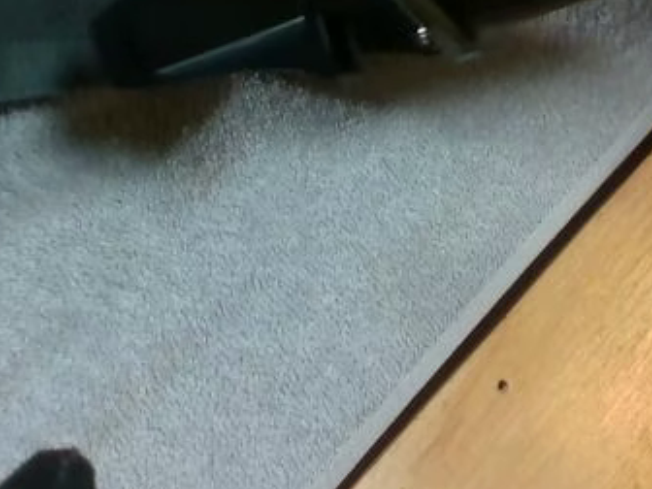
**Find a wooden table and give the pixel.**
(647, 464)

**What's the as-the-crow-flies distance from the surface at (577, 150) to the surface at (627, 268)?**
I'd say 4.8 centimeters.

